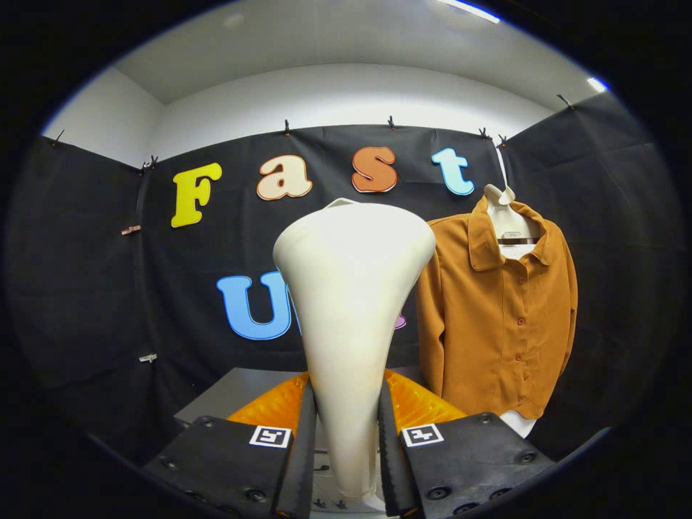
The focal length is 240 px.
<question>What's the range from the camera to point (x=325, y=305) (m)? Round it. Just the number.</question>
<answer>0.11</answer>
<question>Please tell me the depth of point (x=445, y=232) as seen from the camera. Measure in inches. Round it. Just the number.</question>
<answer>16</answer>
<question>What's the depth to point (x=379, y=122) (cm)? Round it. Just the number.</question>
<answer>99</answer>
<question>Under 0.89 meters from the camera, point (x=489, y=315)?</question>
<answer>Yes.</answer>
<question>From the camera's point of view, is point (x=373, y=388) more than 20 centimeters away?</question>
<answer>No.</answer>
